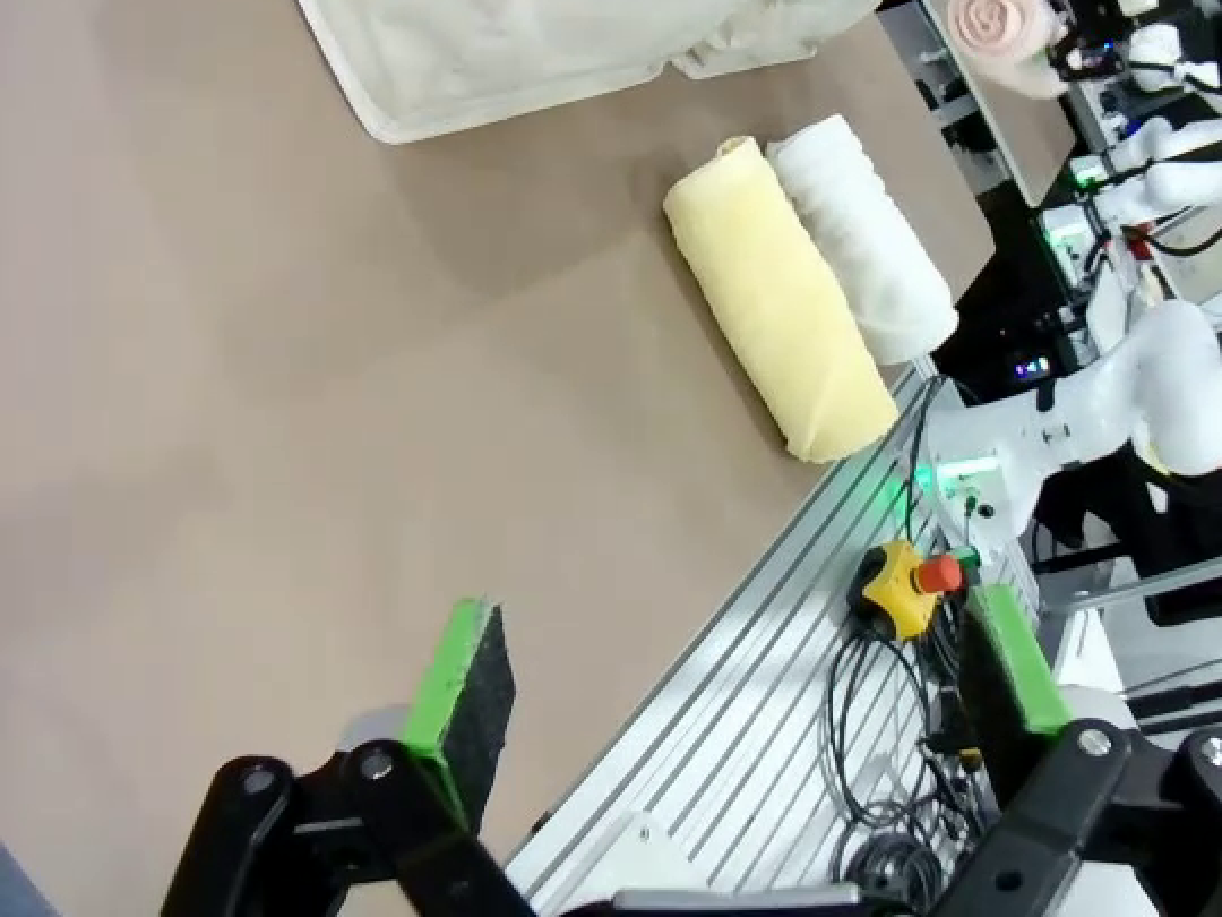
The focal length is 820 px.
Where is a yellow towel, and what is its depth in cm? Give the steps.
Pixel: (777, 300)
Edges: (702, 169), (859, 449)
Apparent span = sqrt((859 - 702)^2 + (449 - 169)^2) = 321 px
Real span ≈ 20.7 cm
Distance from the camera = focal length * real span / apparent span = 820 * 20.7 / 321 = 52.9 cm
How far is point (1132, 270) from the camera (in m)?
2.43
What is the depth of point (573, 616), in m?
0.39
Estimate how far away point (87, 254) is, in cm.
25.4
